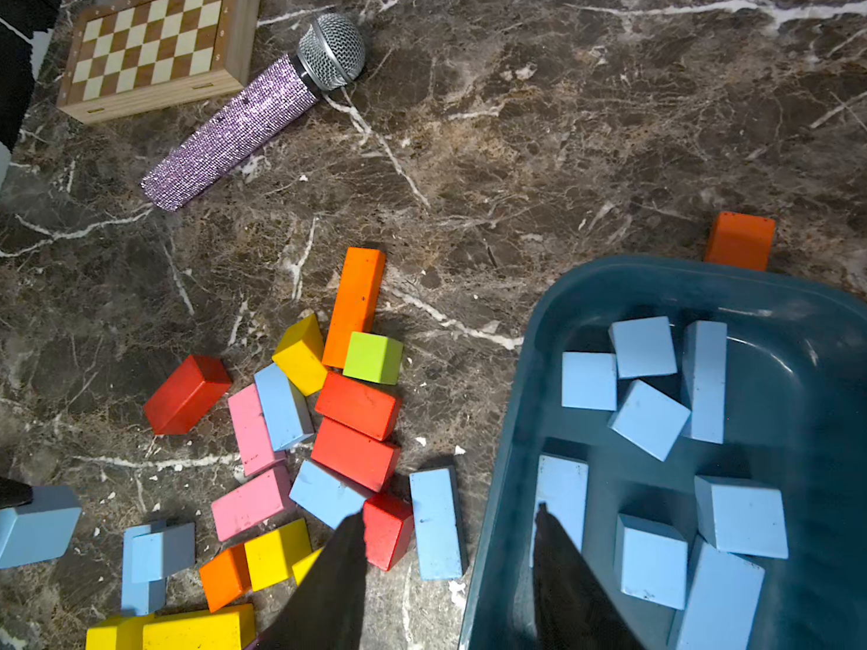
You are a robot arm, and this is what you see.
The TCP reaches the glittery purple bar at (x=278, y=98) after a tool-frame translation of 14.7 cm to the left, 8.7 cm up and 31.9 cm forward.
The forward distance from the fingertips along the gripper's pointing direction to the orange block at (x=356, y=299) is 21.1 cm.
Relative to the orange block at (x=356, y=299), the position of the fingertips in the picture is lower.
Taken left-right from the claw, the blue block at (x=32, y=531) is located 23.1 cm to the left.
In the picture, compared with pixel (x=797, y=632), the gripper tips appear higher.
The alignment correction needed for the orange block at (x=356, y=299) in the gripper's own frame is 6.9 cm to the left and 4.2 cm down.
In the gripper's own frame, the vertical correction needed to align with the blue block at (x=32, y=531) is 11.4 cm down.
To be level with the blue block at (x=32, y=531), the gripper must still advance 8.0 cm.
